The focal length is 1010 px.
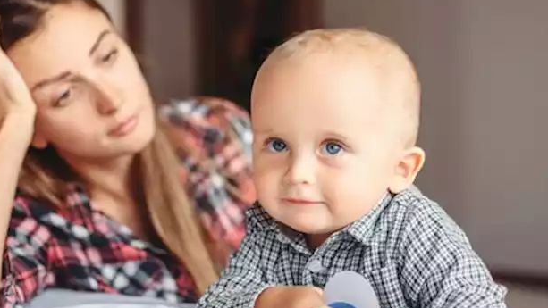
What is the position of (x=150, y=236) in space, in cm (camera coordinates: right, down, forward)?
(-12, 8, 94)

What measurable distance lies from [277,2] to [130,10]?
21.3 inches

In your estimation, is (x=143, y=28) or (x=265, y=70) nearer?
(x=265, y=70)

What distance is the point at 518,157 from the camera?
2.98 meters

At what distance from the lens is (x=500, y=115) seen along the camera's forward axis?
3.00 m

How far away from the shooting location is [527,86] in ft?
9.62

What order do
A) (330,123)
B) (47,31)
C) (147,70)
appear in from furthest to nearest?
(147,70), (47,31), (330,123)

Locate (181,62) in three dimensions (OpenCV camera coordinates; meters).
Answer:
(-0.31, -0.30, 3.38)

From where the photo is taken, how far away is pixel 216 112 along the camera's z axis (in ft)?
3.91

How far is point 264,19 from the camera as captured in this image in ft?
11.3

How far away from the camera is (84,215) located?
92cm

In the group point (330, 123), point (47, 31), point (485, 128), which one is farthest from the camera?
point (485, 128)

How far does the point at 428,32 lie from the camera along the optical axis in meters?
3.14

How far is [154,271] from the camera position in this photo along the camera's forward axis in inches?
35.9

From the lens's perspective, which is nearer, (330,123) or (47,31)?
(330,123)

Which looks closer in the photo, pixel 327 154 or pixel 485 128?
pixel 327 154

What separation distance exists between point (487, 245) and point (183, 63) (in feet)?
3.80

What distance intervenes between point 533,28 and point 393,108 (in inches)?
98.1

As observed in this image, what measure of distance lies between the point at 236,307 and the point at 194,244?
0.33 meters

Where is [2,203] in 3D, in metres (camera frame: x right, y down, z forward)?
(-0.21, 0.04, 0.76)

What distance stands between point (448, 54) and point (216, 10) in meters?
0.85

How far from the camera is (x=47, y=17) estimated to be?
0.81 meters

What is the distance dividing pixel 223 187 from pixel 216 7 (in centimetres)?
249
